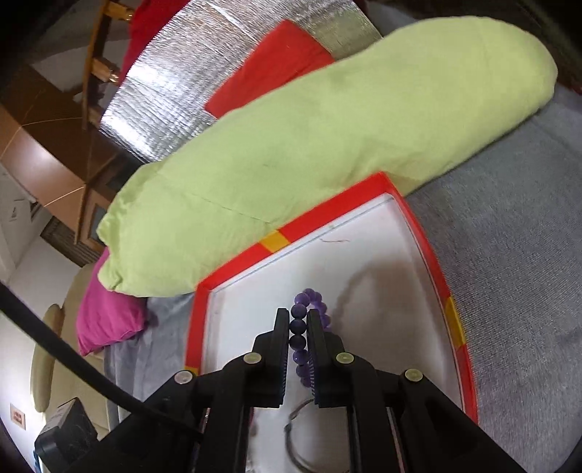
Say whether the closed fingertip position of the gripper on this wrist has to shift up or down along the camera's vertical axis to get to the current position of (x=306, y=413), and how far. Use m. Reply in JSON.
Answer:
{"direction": "down", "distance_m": 0.073}

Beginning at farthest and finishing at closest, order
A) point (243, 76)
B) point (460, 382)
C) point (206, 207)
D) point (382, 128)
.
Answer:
1. point (243, 76)
2. point (206, 207)
3. point (382, 128)
4. point (460, 382)

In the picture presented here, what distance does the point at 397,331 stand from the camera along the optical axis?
0.400 ft

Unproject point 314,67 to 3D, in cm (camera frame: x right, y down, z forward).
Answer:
(5.0, -49.9, 43.3)

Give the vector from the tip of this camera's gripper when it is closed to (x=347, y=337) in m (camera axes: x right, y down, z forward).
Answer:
(0.034, 0.019, 0.013)

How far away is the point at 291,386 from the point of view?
0.491ft

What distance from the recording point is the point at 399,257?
0.474ft

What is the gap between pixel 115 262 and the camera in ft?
1.02

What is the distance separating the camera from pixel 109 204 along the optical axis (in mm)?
614

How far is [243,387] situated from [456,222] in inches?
6.47

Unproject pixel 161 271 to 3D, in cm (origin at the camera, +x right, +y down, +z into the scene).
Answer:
(-18.7, 2.1, 27.3)

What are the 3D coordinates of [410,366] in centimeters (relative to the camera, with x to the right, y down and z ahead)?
(6.6, 6.3, 10.5)

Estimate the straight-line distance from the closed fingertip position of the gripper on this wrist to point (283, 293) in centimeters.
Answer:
7.6

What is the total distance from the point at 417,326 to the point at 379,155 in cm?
12.3

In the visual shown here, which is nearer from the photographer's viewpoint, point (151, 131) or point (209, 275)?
point (209, 275)

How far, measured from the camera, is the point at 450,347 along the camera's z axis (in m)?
0.09

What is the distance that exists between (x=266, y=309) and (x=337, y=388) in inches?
5.86

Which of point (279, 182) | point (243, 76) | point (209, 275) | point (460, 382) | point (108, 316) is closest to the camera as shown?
point (460, 382)

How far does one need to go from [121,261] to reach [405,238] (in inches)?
15.93

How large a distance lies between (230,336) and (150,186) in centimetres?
22.9

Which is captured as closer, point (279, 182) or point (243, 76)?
point (279, 182)

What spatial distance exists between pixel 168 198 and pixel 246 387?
0.23 metres

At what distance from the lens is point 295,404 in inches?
5.45

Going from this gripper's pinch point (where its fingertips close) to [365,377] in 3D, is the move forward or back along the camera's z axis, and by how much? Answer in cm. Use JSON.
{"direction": "back", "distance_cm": 6.3}

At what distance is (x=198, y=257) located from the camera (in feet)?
0.82

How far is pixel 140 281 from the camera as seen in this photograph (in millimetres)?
288

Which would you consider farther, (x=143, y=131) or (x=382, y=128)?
(x=143, y=131)
